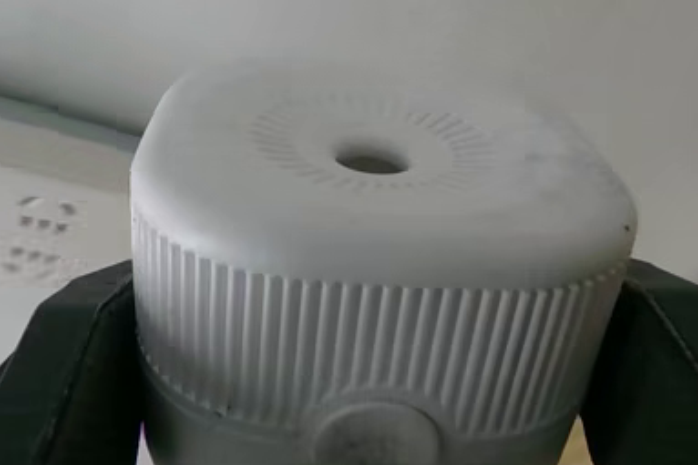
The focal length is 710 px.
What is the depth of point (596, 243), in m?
0.071
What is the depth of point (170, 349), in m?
0.076
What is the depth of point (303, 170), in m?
0.078
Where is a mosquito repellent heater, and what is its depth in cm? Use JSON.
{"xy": [372, 294], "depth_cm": 6.7}
